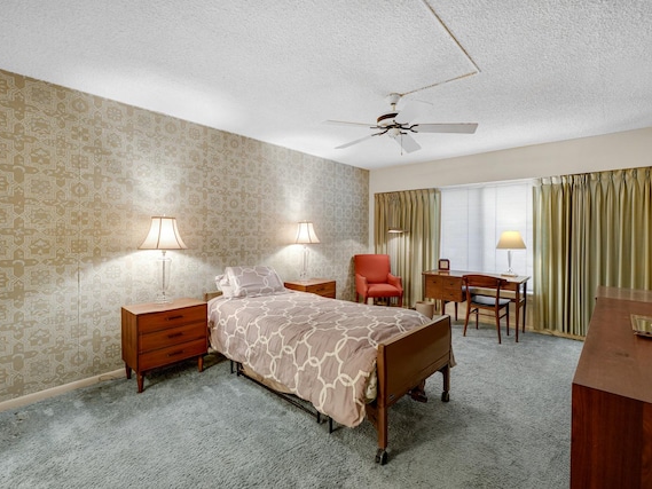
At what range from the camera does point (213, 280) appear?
3935 millimetres

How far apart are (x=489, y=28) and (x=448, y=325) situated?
2093 millimetres

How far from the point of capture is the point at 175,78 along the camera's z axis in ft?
8.95

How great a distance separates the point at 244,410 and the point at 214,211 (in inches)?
89.0

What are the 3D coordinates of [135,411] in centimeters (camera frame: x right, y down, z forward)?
(-145, 129, 259)

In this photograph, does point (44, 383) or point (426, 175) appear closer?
point (44, 383)

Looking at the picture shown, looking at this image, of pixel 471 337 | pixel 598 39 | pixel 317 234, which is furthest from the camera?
pixel 317 234

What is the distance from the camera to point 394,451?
204 centimetres

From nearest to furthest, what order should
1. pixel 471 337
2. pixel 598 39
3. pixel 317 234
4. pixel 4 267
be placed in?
pixel 598 39, pixel 4 267, pixel 471 337, pixel 317 234

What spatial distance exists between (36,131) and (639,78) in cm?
488

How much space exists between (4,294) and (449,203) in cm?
536

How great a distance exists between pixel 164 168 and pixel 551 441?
13.3ft

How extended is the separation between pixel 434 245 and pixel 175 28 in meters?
4.48

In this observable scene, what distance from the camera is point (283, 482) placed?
1824 millimetres

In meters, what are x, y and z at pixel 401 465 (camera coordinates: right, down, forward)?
(0.45, 1.31, 1.92)

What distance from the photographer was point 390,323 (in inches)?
98.8

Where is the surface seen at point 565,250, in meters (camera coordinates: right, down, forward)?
(3.10, 0.08, 4.10)

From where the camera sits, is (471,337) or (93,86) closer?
(93,86)

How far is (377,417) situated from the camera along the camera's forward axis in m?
2.02

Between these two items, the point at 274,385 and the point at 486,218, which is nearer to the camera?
the point at 274,385

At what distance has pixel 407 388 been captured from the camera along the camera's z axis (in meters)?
2.16

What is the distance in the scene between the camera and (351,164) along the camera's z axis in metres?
5.68

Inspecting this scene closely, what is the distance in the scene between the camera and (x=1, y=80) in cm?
265
